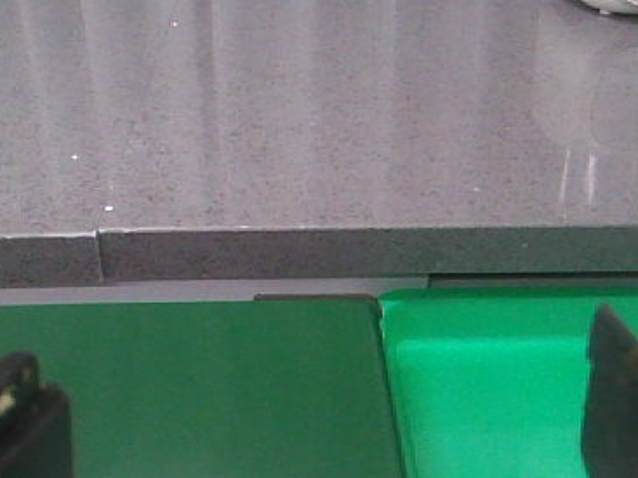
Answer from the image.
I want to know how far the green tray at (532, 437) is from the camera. 552 millimeters
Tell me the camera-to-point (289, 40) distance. 899 millimeters
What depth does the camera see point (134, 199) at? 604 millimeters
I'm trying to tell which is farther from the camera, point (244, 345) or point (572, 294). point (572, 294)
